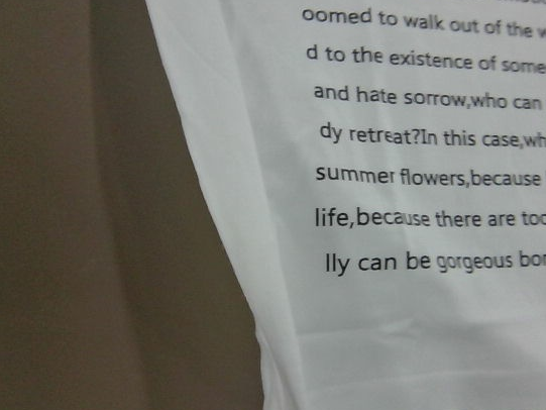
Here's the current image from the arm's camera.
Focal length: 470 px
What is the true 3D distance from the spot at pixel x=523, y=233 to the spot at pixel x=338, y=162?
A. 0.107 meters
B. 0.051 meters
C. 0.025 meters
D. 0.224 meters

A

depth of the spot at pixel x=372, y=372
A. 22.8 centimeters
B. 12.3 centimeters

A

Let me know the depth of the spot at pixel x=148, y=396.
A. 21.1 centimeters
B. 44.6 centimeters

A

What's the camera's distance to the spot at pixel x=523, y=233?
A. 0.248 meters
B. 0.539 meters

A

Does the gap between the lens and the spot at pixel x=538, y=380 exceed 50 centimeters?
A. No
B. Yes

A

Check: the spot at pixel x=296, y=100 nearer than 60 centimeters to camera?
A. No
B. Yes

B

